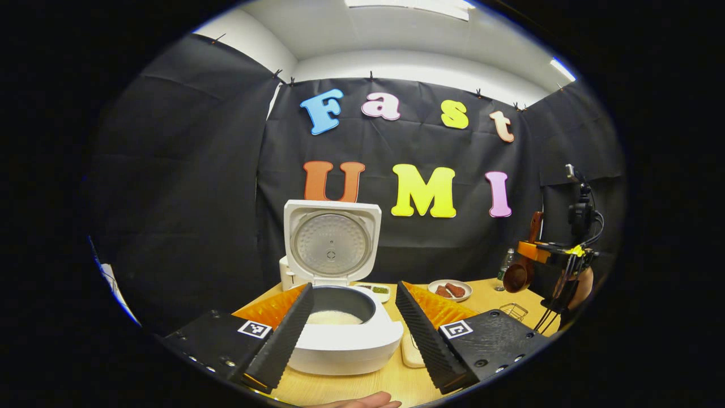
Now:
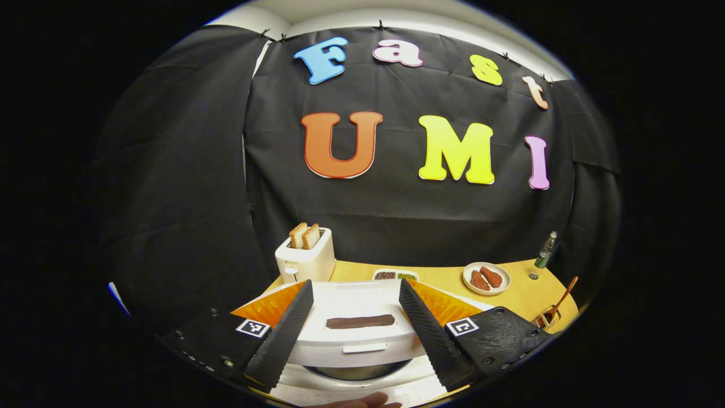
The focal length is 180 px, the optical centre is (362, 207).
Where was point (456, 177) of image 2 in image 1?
[422, 213]
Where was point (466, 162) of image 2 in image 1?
[430, 201]
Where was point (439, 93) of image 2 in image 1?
[410, 144]
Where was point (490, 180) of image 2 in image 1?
[452, 214]
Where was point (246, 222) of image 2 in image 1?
[252, 243]
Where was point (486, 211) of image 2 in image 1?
[450, 238]
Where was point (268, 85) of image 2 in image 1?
[278, 130]
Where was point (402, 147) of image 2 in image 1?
[379, 190]
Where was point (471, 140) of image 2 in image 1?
[435, 182]
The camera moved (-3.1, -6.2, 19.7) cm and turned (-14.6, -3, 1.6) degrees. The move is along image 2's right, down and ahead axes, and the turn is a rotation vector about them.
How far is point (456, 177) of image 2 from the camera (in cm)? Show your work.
In image 1: (422, 213)
Lens distortion: too large to triangulate
Estimated depth ≈ 64.3 cm
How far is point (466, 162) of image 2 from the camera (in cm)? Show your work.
In image 1: (430, 201)
Lens distortion: too large to triangulate
Estimated depth ≈ 62.5 cm
